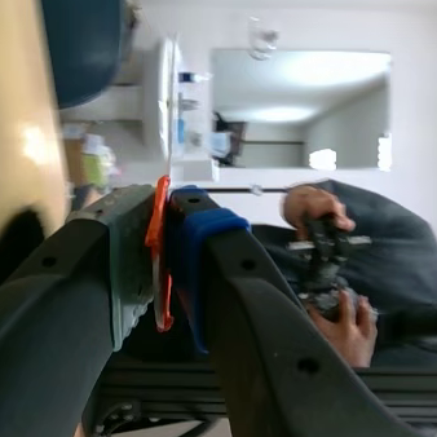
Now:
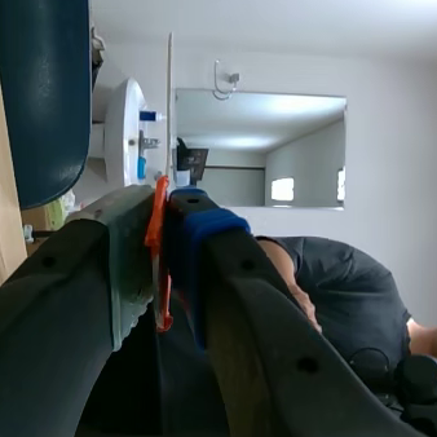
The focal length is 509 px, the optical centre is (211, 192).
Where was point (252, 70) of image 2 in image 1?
[291, 28]
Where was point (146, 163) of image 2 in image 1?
[185, 125]
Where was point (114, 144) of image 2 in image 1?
[151, 106]
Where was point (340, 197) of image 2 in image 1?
[383, 163]
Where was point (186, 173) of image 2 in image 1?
[225, 137]
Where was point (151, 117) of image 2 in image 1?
[189, 78]
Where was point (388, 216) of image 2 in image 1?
[435, 176]
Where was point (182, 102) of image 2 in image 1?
[219, 70]
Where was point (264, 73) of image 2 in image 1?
[303, 30]
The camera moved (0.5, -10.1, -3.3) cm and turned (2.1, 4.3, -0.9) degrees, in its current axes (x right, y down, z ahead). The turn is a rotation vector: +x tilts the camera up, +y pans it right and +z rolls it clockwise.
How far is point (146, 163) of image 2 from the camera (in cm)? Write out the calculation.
Match in image 1: (185, 125)
Lens distortion: small
Without the rotation = (185, 125) rotated by (-2.1, -4.3, 0.9) degrees = (148, 143)
Shift in y = 143 − 163 = -20 px
Pixels from centre = 143 − 192 = -49 px
Depth = (focal length × move down − pixels from centre × move ahead) ÷ shift = (509 × (-10.1) − (-49) × (-3.3)) ÷ (-20) = (-5140.9 − 161.7) ÷ (-20) = -5302.6 ÷ (-20) = 265.1 cm
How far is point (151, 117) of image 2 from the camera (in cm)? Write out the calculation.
Match in image 1: (189, 78)
Lens distortion: small
Without the rotation = (189, 78) rotated by (-2.1, -4.3, 0.9) degrees = (152, 96)
Shift in y = 96 − 117 = -21 px
Pixels from centre = 96 − 192 = -96 px
Depth = (focal length × move down − pixels from centre × move ahead) ÷ shift = (509 × (-10.1) − (-96) × (-3.3)) ÷ (-21) = (-5140.9 − 316.8) ÷ (-21) = -5457.7 ÷ (-21) = 259.9 cm
